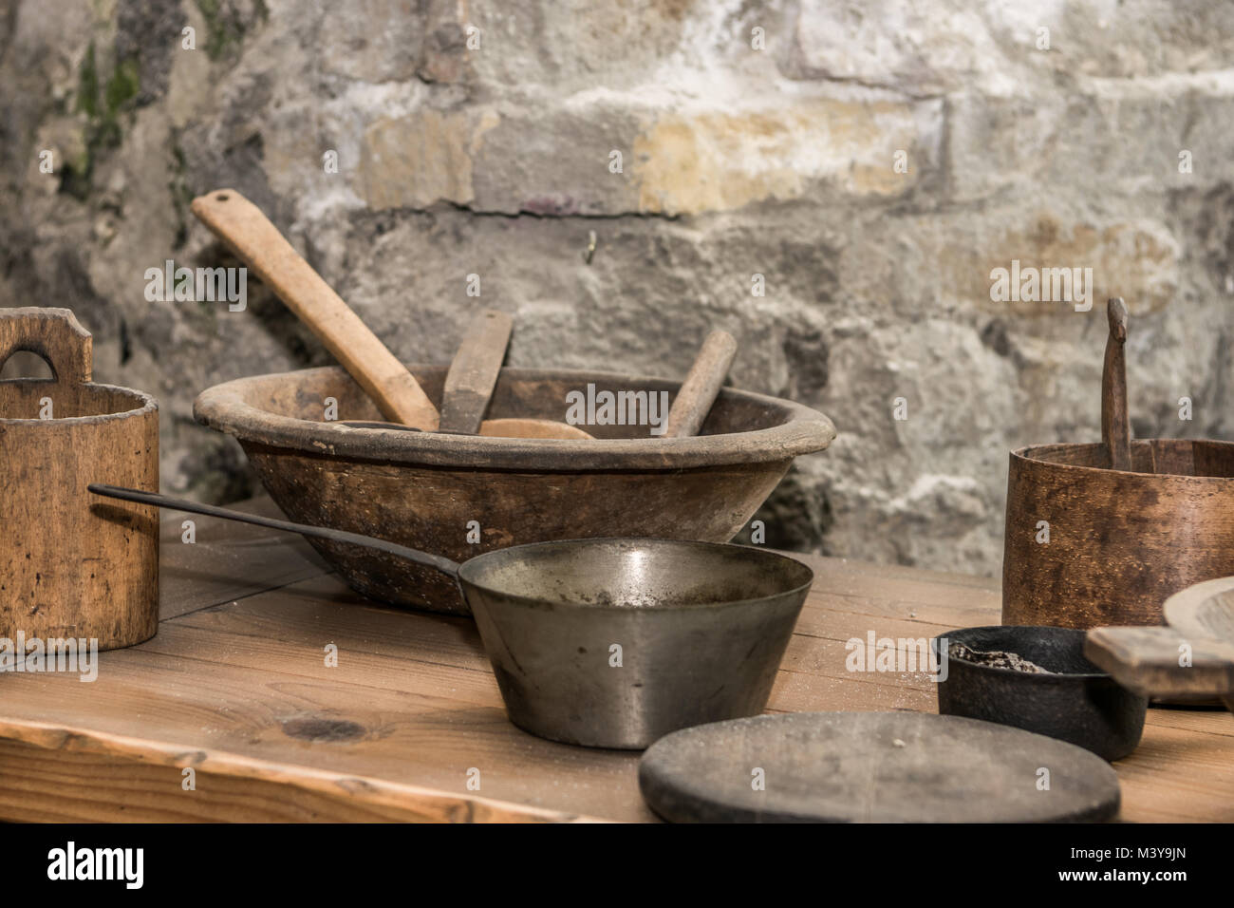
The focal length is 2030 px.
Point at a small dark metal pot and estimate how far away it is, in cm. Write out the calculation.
Position in the image: (1041, 694)
Edges: (930, 643), (1143, 724)
Span in pixels = √((1143 - 930)² + (724 - 643)²) = 228 px
Physical span ≈ 12.4 cm
Distance from the camera = focal length × physical span / span in pixels = 2030 × 12.4 / 228 = 110.4 cm
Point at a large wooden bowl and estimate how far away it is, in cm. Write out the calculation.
Position in the image: (500, 469)
Edges: (198, 420), (821, 450)
Span in pixels = √((821 - 198)² + (450 - 420)²) = 624 px
Physical span ≈ 39.3 cm
Distance from the camera = focal length × physical span / span in pixels = 2030 × 39.3 / 624 = 127.9 cm
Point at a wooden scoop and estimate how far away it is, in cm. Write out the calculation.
Position in the image: (350, 327)
Edges: (192, 208), (576, 438)
Span in pixels = √((576 - 192)² + (438 - 208)²) = 448 px
Physical span ≈ 33.5 cm
Distance from the camera = focal length × physical span / span in pixels = 2030 × 33.5 / 448 = 151.8 cm
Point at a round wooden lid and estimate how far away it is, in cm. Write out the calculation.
Position in the image: (871, 772)
Edges: (638, 768), (1115, 776)
Span in pixels = √((1115 - 638)² + (776 - 768)²) = 477 px
Physical span ≈ 24.4 cm
Distance from the camera = focal length × physical span / span in pixels = 2030 × 24.4 / 477 = 103.8 cm
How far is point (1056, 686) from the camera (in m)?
1.101
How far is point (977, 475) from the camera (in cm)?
173.5
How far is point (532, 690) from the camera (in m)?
1.133
